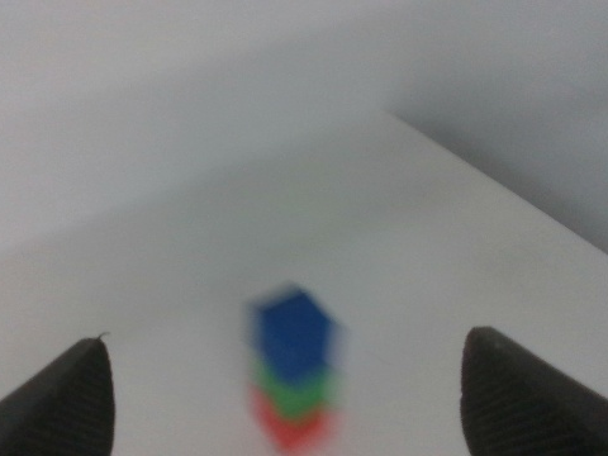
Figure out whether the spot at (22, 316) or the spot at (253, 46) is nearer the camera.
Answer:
the spot at (22, 316)
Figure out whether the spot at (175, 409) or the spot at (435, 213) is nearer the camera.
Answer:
the spot at (175, 409)
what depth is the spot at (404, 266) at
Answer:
about 71.9 centimetres
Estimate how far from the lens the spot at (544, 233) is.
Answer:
about 78.4 centimetres
